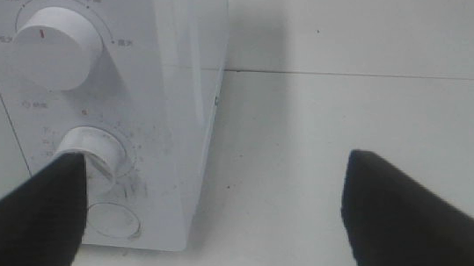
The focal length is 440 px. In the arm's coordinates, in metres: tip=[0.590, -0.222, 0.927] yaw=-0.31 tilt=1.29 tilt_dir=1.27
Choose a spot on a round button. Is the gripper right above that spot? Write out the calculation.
Round button: pixel (55, 51)
Going straight down, the gripper lands: below the picture
Gap right in the picture ≈ -0.070 m
Gap up in the picture ≈ 0.087 m
Picture right, in the arm's axes = (cos(yaw), sin(yaw)) = (cos(-0.31), sin(-0.31)) = (0.952, -0.305)
Picture up, in the arm's axes = (-sin(yaw), cos(yaw)) = (0.305, 0.952)
Move = gap right × picture right + gap up × picture up = -0.070 × (0.952, -0.305) + 0.087 × (0.305, 0.952) = (-0.040, 0.104) m
Goal = tip + move = (0.590, -0.222) + (-0.040, 0.104) = (0.550, -0.118) m
Distance to move = √((-0.040)² + 0.104²) = 0.111 m
Lined up (within 0.02 m)? 0.111 ≥ 0.02, so no
